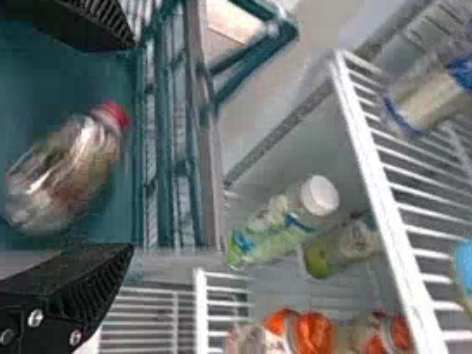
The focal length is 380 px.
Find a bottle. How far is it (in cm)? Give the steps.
Position in the image: (283, 224)
Edges: (267, 205), (295, 244)
Size in the image = √((295 − 267)² + (244 − 205)²) = 48 px
Actual size ≈ 5.6 cm
Distance from the camera = focal length × actual size / size in the image = 380 × 5.6 / 48 = 44.3 cm
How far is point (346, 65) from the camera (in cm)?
35.7
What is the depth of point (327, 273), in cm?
54.0
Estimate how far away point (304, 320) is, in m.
0.352
